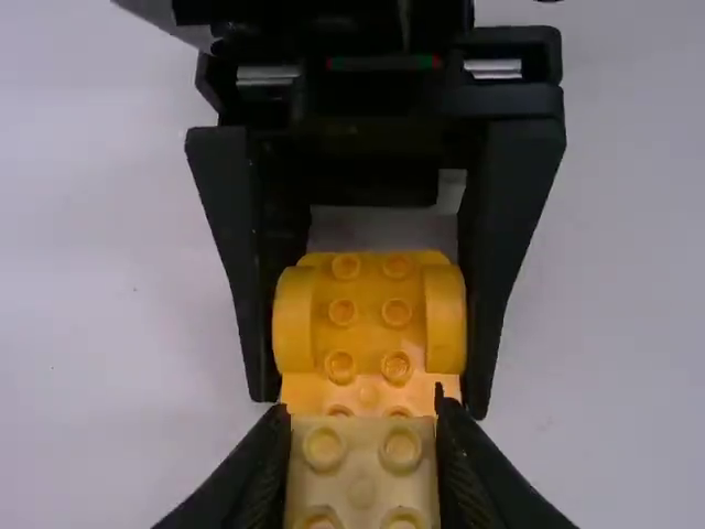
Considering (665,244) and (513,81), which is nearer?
(513,81)

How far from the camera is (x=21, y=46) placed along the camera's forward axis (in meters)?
0.265

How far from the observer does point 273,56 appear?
11.7cm

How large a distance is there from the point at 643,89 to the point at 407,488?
0.217 meters

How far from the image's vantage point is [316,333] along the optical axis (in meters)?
0.122

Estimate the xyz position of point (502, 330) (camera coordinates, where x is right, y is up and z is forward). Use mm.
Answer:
(49, -21, 150)

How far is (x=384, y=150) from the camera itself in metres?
0.132

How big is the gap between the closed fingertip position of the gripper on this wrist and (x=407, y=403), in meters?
0.023

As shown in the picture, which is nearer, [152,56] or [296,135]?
[296,135]

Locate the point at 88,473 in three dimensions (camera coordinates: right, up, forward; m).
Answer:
(-0.088, -0.066, 0.137)

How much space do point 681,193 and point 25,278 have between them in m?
0.272

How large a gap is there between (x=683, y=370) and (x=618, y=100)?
13.1cm

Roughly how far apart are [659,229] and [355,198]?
4.69 inches

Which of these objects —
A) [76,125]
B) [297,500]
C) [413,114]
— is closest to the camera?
[297,500]

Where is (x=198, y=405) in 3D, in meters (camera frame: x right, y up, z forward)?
(-0.055, -0.046, 0.145)

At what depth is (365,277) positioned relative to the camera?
126 millimetres

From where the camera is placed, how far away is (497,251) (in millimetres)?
111

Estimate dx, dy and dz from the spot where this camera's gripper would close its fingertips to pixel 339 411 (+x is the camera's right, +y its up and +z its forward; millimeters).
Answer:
(-6, -4, 21)

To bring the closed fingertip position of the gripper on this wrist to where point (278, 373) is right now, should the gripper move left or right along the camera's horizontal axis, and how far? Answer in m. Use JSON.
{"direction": "left", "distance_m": 0.026}

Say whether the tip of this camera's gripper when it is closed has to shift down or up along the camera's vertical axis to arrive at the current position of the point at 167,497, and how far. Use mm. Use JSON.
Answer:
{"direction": "down", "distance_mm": 36}

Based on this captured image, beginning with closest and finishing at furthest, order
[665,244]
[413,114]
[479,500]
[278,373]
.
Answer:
[479,500] → [413,114] → [278,373] → [665,244]

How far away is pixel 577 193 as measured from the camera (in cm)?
17.7

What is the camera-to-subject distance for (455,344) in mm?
115

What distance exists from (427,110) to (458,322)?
0.056 meters

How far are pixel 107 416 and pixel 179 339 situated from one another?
0.110 ft

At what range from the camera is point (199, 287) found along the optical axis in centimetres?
16.8

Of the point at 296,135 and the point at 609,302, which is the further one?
the point at 609,302
